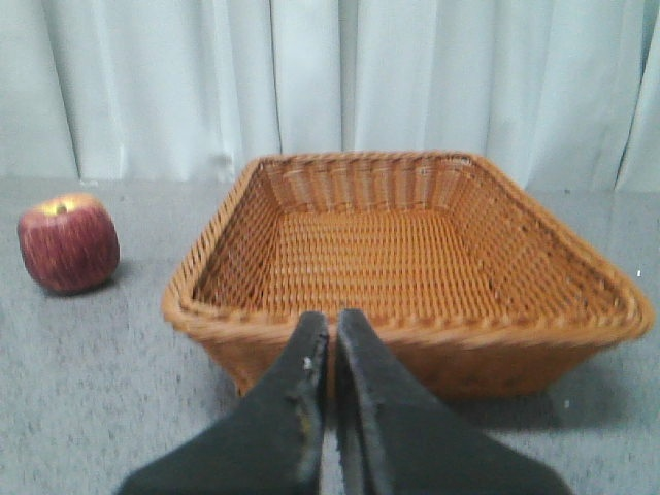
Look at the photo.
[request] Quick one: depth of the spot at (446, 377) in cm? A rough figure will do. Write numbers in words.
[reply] twenty-six centimetres
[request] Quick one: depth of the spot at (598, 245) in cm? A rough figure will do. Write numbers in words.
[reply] forty-eight centimetres
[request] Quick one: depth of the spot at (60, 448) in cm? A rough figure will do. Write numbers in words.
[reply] twenty-five centimetres
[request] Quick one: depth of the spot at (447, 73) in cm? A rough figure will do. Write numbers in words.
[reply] sixty-one centimetres
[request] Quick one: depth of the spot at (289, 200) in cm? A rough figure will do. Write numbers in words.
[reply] fifty-three centimetres
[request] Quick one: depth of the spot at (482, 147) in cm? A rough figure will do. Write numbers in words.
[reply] sixty-five centimetres
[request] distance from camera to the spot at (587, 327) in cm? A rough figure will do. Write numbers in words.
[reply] twenty-three centimetres
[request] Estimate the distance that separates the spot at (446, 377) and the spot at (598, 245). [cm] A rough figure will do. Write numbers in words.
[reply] thirty centimetres
